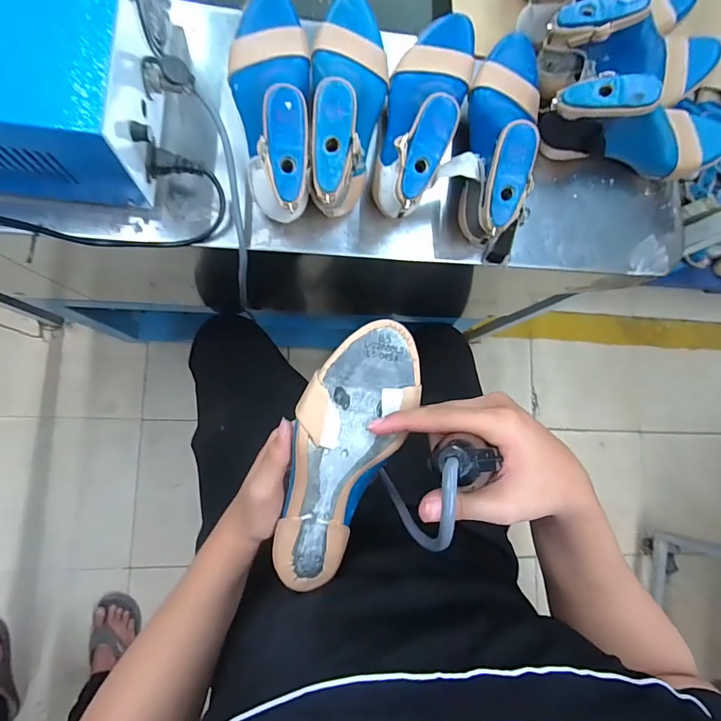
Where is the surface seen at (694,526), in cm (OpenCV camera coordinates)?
(120.0, 59.9, 144.1)

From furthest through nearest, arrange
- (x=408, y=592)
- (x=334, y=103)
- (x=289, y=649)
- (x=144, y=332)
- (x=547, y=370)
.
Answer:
1. (x=547, y=370)
2. (x=144, y=332)
3. (x=334, y=103)
4. (x=408, y=592)
5. (x=289, y=649)

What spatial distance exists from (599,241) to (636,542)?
1.27 m

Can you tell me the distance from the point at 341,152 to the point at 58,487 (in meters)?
1.20

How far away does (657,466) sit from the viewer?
1420 millimetres

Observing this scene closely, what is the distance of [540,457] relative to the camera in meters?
0.28

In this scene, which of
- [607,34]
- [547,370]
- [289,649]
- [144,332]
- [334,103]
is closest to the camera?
[289,649]

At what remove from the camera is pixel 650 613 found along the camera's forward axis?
0.34m

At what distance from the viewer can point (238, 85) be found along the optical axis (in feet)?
1.49

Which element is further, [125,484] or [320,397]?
[125,484]

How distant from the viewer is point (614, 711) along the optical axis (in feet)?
0.68

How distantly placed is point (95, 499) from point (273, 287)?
2.541 feet

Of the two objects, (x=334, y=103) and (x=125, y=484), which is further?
(x=125, y=484)

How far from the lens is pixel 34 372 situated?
1134mm

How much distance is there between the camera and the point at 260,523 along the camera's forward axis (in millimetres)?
333

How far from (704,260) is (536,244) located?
1.21 meters

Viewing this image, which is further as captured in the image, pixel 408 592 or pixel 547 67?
pixel 547 67

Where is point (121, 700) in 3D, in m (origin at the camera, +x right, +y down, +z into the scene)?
(-0.194, 0.276, 0.316)

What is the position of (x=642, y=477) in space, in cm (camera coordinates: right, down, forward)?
(98.3, 41.1, 140.2)

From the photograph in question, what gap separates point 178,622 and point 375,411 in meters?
0.25

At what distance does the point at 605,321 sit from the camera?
1476mm

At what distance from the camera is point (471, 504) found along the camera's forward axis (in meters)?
0.27

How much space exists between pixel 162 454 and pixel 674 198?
1289 millimetres
